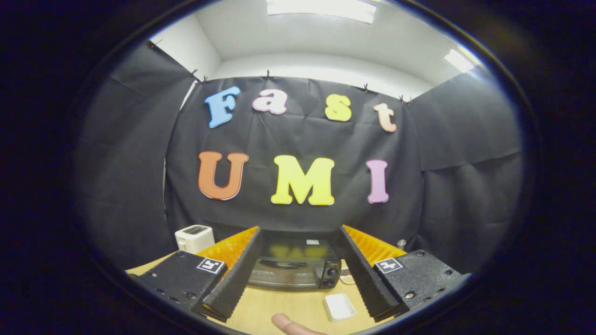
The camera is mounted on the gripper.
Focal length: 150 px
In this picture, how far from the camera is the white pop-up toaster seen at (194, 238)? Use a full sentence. The camera sees the white pop-up toaster seen at (194, 238) at a depth of 44.2 centimeters.
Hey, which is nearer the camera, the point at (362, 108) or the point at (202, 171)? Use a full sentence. Out of the point at (362, 108) and the point at (202, 171), closest to the camera is the point at (202, 171).
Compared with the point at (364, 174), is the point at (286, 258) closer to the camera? Yes.
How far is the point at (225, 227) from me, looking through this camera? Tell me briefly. The scene depth at the point at (225, 227) is 69.2 centimeters.
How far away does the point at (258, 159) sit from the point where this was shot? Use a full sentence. Measured from the camera, the point at (258, 159) is 80.8 centimeters away.
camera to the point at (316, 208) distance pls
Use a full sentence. Looking through the camera, the point at (316, 208) is about 78.7 centimeters away.
